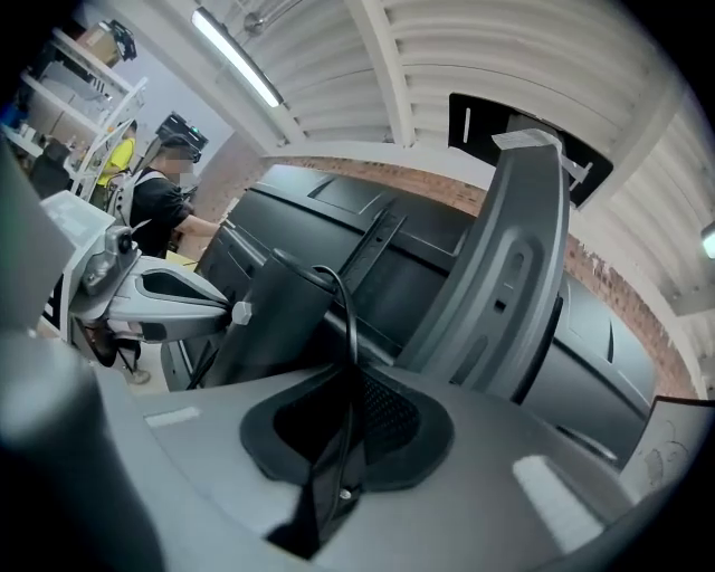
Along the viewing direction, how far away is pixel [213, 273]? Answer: 0.186 metres from the camera.
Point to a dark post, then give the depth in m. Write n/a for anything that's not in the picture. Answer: [275, 325], 0.080 metres
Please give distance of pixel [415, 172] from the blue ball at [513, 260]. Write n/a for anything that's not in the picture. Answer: n/a
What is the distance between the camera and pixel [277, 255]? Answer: Its depth is about 0.094 metres.
